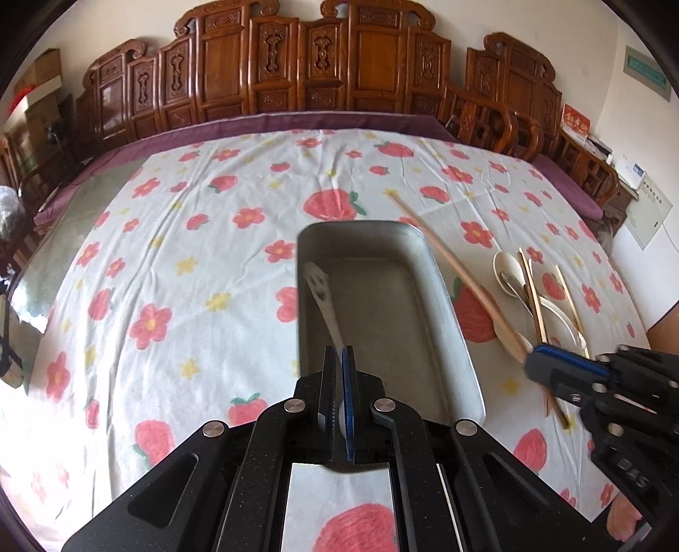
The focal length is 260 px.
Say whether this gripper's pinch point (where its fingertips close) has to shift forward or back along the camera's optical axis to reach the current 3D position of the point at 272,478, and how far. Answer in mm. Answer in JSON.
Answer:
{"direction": "back", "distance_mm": 81}

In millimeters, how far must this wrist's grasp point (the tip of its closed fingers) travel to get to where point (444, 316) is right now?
116

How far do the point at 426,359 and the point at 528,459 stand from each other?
15.4 centimetres

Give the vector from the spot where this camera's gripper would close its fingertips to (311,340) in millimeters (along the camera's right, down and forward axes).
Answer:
(-24, 11, 95)

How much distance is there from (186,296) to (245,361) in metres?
0.11

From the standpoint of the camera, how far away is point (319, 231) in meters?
0.24

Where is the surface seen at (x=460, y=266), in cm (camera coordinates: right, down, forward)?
(14.6, -2.7, 29.1)

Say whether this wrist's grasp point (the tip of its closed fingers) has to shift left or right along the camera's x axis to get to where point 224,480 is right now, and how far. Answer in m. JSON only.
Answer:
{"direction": "left", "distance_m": 0.032}

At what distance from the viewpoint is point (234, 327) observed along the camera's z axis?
231mm

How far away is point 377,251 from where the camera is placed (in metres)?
0.28

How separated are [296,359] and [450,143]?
24.70 inches

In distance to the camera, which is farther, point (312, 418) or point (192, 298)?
point (192, 298)

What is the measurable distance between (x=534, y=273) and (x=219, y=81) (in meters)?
1.34

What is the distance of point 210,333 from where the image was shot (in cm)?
22.6

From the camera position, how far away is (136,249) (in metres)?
0.28

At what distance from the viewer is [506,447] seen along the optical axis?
169 millimetres

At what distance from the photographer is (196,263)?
0.902ft

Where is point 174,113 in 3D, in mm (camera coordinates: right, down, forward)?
(-804, -860, 866)

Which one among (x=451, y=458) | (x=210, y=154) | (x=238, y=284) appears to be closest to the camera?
(x=451, y=458)

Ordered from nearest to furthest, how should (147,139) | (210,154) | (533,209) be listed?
(533,209), (210,154), (147,139)

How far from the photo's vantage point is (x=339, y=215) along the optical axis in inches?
13.09

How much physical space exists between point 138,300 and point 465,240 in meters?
0.42

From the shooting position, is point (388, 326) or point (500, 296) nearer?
point (388, 326)

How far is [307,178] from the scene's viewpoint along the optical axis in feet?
1.27

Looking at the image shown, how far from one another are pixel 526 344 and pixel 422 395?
12.9 cm

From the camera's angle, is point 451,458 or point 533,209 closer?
point 451,458

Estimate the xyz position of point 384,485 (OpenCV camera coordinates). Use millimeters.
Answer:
(35, 151, 157)
